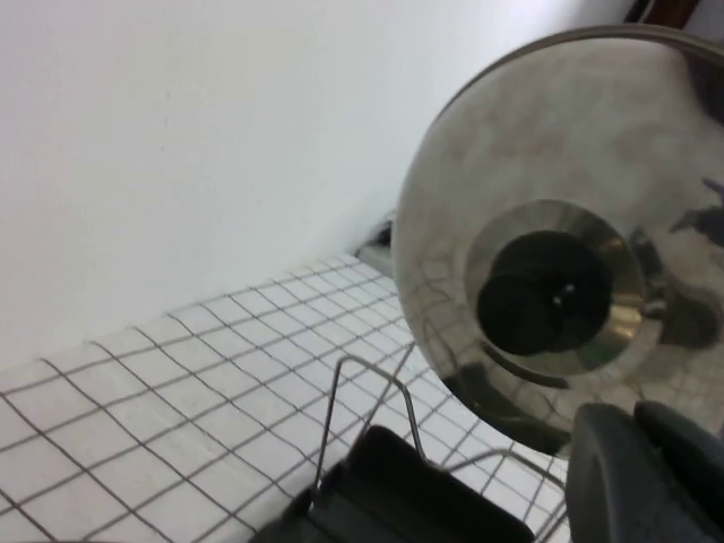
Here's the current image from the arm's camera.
Input: How far away from the viewer does pixel 71,298 sit, in millimeters? No need to be exact. Tell me briefly.
Output: The camera is 539mm from pixel 71,298.
Input: How far apart are pixel 178,274 and pixel 238,147 in real space, point to point, in millimeters? No need to be exact. Tell me briefly.
Output: 136mm or so.
Input: Report the depth value at pixel 178,274. Use millimeters. No need to be exact. Tell me briefly.
Output: Roughly 647mm from the viewpoint.
Input: Is pixel 431,415 set back farther from the camera than pixel 143,31?
Output: Yes
